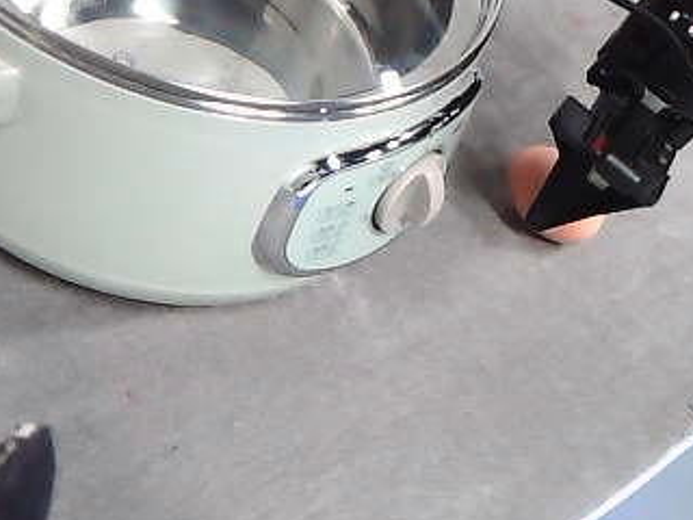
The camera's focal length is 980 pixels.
Does the spot at pixel (492, 287) lie beyond 0.7 m of the camera?
(A) Yes (B) No

B

Depth to the spot at pixel (501, 148), please.
(A) 0.562 m (B) 0.258 m

A

Determine whether the spot at pixel (174, 193) is positioned farther from the camera than the spot at pixel (213, 1).
(A) Yes (B) No

B

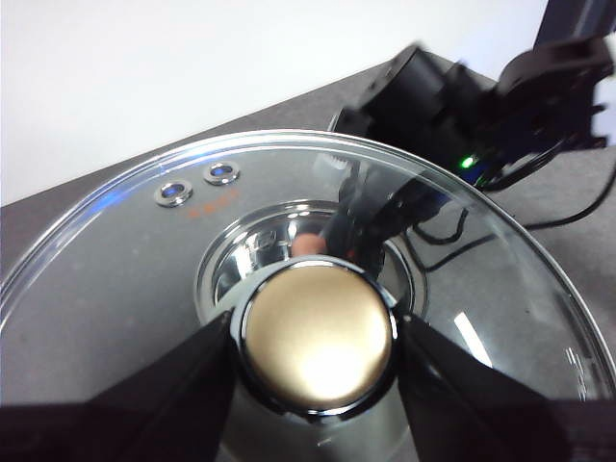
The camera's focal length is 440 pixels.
Does the lid at (145, 250) lie beyond 0.08 m of the camera?
(A) Yes (B) No

A

Depth to the spot at pixel (112, 141), please.
(A) 2.610 m (B) 1.425 m (C) 0.779 m (D) 4.777 m

C

Determine whether the spot at pixel (590, 46) is positioned farther from the camera than the spot at pixel (444, 417).
(A) Yes (B) No

A

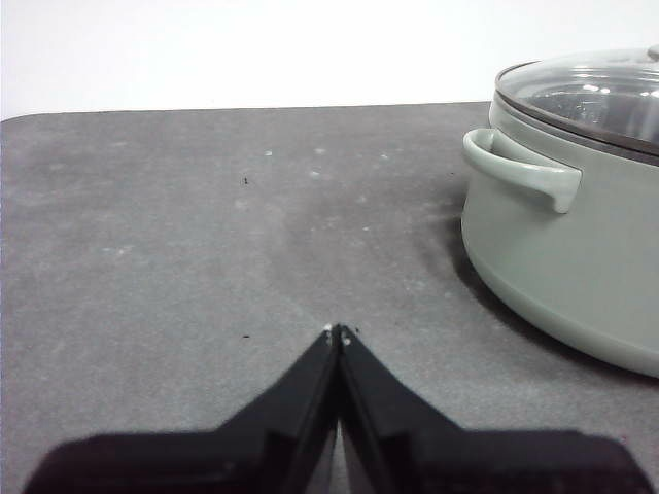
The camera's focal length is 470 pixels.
Does the spot at pixel (515, 326) lie beyond 0.5 m of the camera?
(A) No (B) Yes

A

Depth to the pot at (577, 236), please.
(A) 0.542 m (B) 0.248 m

B

Determine whether the spot at pixel (72, 100) is positioned farther from the camera than the spot at pixel (67, 274).
(A) No (B) Yes

B

